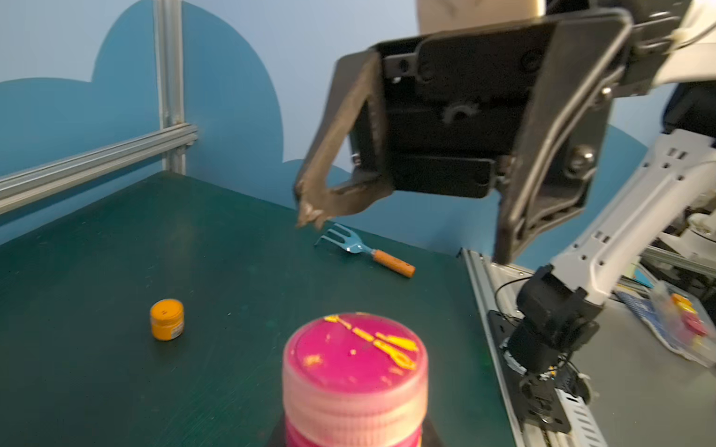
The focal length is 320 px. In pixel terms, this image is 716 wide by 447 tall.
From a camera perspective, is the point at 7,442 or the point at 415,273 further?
the point at 415,273

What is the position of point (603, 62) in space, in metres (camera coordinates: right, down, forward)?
(0.079, -0.048, 0.105)

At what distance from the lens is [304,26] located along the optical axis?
1.930 feet

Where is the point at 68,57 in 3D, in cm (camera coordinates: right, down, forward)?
(-41.5, -22.2, 44.4)

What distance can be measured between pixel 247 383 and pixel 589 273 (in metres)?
0.424

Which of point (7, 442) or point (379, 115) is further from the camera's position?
point (7, 442)

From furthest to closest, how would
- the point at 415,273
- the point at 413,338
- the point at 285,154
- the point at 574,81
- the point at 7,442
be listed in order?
1. the point at 285,154
2. the point at 415,273
3. the point at 7,442
4. the point at 574,81
5. the point at 413,338

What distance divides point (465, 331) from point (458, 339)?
0.027 meters

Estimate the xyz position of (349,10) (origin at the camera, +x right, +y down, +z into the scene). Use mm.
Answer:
(-17, -354, 570)

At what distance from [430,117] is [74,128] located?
1.904 feet

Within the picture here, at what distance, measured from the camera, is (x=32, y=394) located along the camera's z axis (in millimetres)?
272

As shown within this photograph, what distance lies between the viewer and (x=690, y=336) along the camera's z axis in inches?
23.97

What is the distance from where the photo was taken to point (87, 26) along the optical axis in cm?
45.8

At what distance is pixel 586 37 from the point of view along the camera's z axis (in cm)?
11.0

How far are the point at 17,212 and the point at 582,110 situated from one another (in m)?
0.619

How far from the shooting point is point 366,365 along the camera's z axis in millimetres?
66

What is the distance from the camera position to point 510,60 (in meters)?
0.129

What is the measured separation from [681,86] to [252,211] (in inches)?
25.28

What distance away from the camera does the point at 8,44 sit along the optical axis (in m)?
0.375

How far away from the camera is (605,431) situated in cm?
42.3

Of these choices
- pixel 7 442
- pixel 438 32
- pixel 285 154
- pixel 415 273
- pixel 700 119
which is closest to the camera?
pixel 438 32

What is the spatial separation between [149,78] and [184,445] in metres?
0.594

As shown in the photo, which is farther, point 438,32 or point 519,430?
point 519,430
